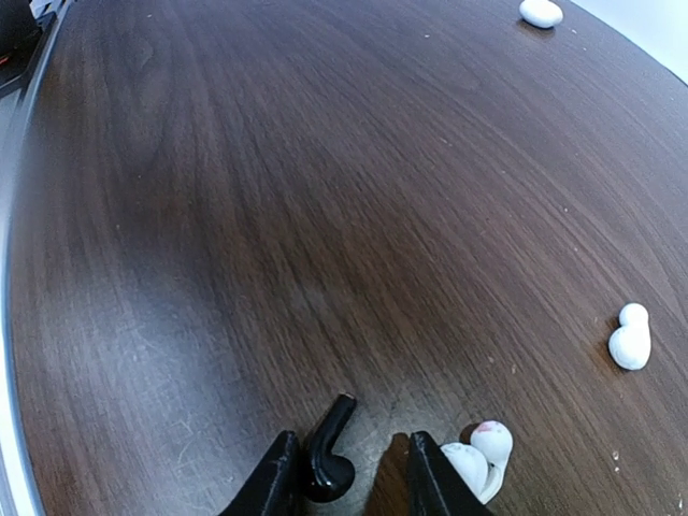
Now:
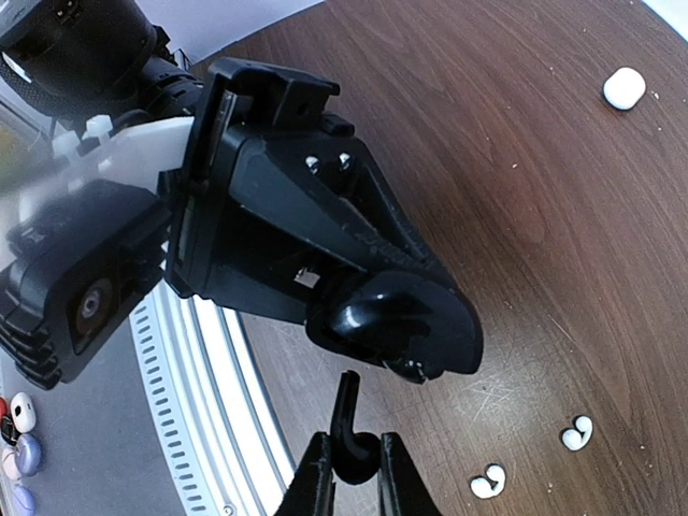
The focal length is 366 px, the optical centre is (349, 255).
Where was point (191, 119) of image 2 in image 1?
out of view
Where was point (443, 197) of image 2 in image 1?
[334, 47]
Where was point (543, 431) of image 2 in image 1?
[571, 342]
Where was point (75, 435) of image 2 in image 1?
out of view
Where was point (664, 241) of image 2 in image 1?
[625, 121]
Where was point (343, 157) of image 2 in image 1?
moved
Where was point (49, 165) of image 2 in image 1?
moved
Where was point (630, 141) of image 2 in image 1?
[555, 46]
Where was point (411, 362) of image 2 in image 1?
on the gripper
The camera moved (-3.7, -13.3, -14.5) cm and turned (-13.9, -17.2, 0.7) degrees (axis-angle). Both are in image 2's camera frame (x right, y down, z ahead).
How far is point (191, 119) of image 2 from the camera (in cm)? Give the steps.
Match in image 1: out of view, so can't triangulate
Depth by eye: about 11.4 cm
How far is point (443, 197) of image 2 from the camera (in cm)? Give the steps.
Match in image 1: (334, 47)
Lens distortion: too large to triangulate
Depth by eye: about 31.4 cm
